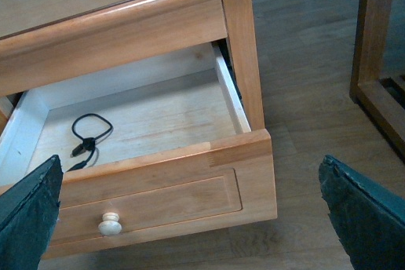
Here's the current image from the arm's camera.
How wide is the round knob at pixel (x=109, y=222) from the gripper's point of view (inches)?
I'd put it at 0.9 inches.
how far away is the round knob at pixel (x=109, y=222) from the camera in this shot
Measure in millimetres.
About 332 millimetres.
